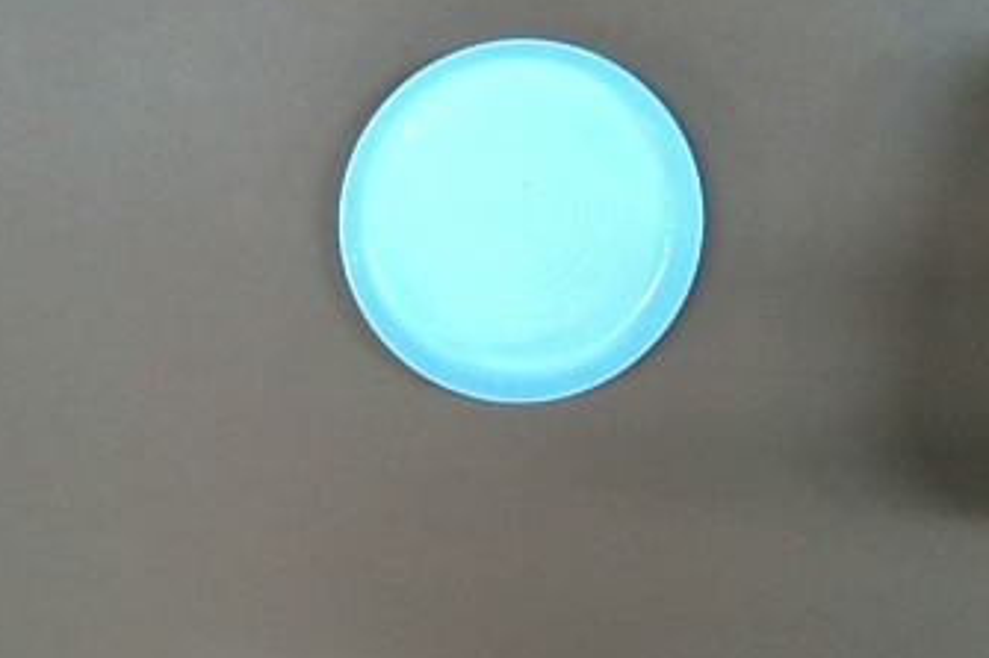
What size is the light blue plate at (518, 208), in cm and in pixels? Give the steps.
True size ≈ 18.4 cm
Opposite edges: (340, 219), (701, 219)
Size in the image = 701 - 340 = 361 px
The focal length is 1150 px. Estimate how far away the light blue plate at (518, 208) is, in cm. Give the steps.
Depth = focal length * true size / size in the image = 1150 * 18.4 / 361 = 58.6 cm
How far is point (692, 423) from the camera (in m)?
0.618
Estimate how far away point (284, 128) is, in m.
0.602
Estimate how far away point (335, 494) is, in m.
0.637
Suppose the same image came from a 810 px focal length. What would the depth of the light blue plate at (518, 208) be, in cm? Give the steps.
Depth = focal length * true size / size in the image = 810 * 18.4 / 361 = 41.3 cm
